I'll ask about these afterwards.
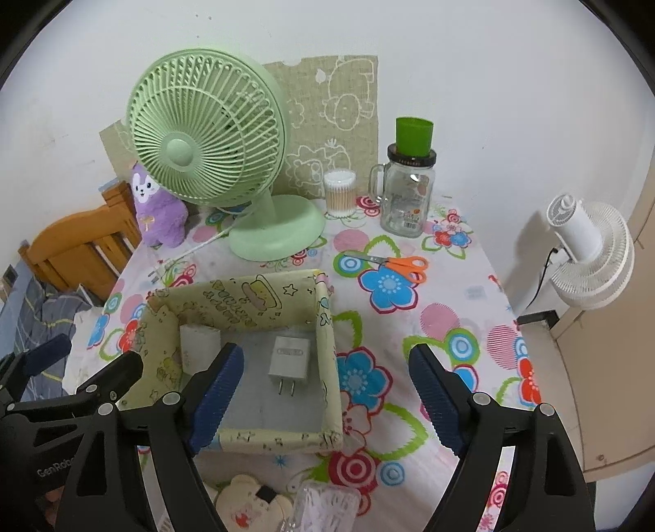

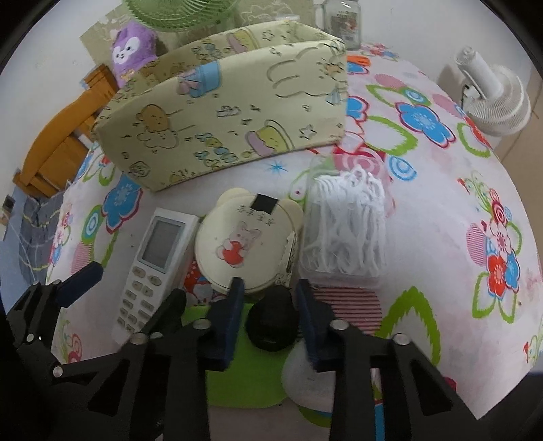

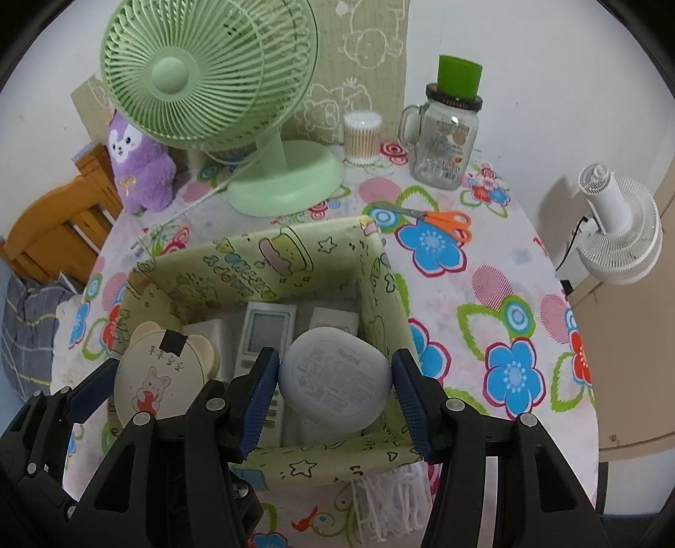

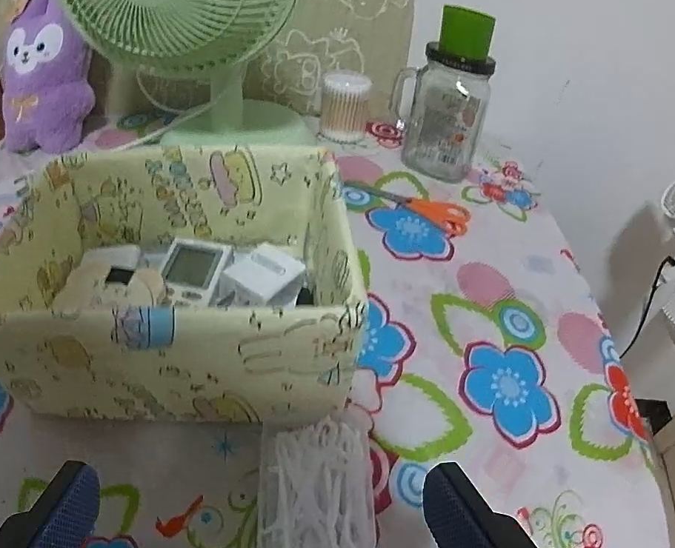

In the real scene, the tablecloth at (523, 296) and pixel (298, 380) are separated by 237 mm, point to point.
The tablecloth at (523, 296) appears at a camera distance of 367 mm.
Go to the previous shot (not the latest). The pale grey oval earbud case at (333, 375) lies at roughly 108 mm from the camera.
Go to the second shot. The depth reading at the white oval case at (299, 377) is 89 mm.
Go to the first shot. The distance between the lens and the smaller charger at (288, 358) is 245 mm.
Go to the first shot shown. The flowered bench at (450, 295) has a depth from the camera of 315 mm.
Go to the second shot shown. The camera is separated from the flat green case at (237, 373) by 108 mm.
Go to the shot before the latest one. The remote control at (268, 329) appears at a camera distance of 206 mm.
